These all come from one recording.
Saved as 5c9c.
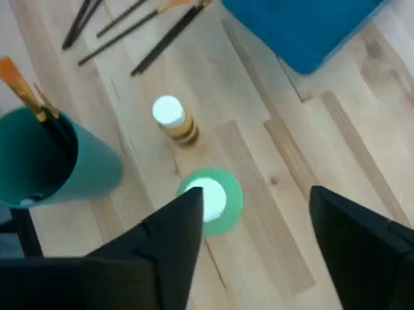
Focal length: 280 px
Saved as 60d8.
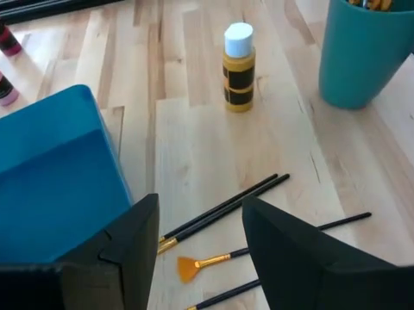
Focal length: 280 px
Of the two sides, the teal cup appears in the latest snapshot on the right.
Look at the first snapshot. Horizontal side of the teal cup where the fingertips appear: right
